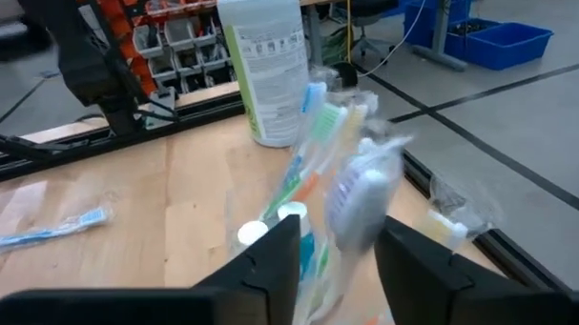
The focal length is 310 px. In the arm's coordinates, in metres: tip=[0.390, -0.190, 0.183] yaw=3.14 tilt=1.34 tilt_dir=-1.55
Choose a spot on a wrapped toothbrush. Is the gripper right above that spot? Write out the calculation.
Wrapped toothbrush: at (358, 199)
Going straight down, the gripper lands at: (336, 225)
Gap right in the image ≈ 0.007 m
Gap up in the image ≈ -0.008 m (as if seen from straight overhead; perspective puts the point's pixel above the landing spot)
Image right, in the arm's axes = (cos(yaw), sin(yaw)) = (cos(3.14), sin(3.14)) = (-1.000, 0.002)
Image up, in the arm's axes = (-sin(yaw), cos(yaw)) = (-0.002, -1.000)
Move = gap right × image right + gap up × image up = 0.007 × (-1.000, 0.002) + (-0.008) × (-0.002, -1.000) = (-0.007, 0.008) m
New position = tip + move = (0.390, -0.190) + (-0.007, 0.008) = (0.383, -0.182) m
Length of the move = √((-0.007)² + 0.008²) = 0.011 m
Lined up (within 0.02 m)? 0.011 < 0.02, so yes
